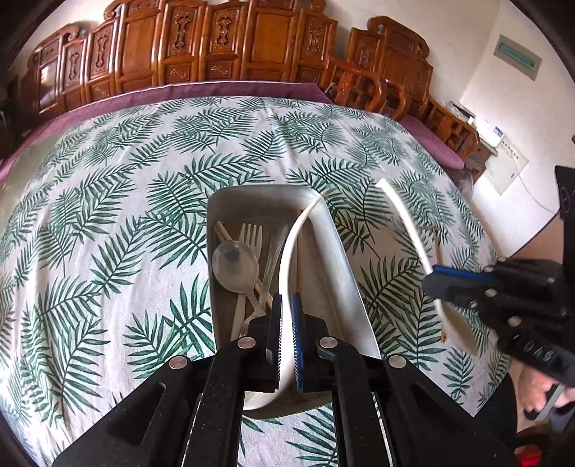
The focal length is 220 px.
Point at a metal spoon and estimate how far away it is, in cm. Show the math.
Pixel: (234, 263)
Opposite edges: (218, 281), (258, 276)
Apparent size = sqrt((258 - 218)^2 + (281 - 276)^2) = 40 px
True size ≈ 3.8 cm
Distance from the camera = focal length * true size / apparent size = 220 * 3.8 / 40 = 20.9 cm
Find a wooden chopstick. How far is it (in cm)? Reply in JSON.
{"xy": [220, 231], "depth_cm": 22.9}
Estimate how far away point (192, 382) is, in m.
0.063
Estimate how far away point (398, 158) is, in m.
0.459
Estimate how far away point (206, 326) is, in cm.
18.8
